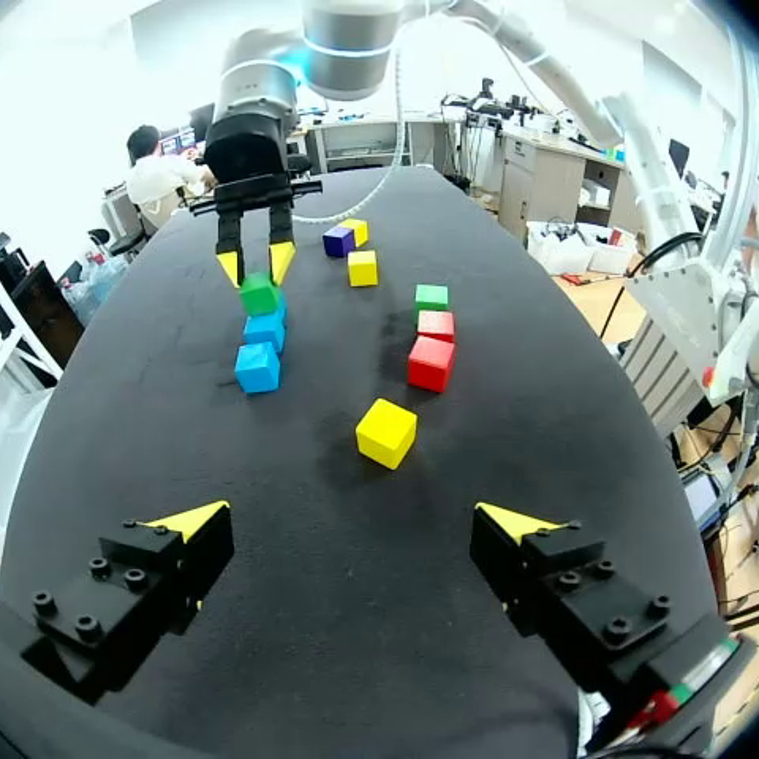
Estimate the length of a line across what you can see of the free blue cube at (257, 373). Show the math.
Physical size ~ 4.2 cm
Edge pixels: (257, 343), (257, 392)
Size in the image = 392 - 343 = 49 px
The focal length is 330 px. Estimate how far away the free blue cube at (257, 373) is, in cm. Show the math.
Depth = focal length * physical size / size in the image = 330 * 4.2 / 49 = 28.3 cm
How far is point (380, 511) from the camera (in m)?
0.21
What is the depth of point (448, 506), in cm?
20.5
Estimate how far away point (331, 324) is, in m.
0.33
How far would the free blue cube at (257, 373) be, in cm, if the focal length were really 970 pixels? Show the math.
Depth = focal length * physical size / size in the image = 970 * 4.2 / 49 = 83.1 cm
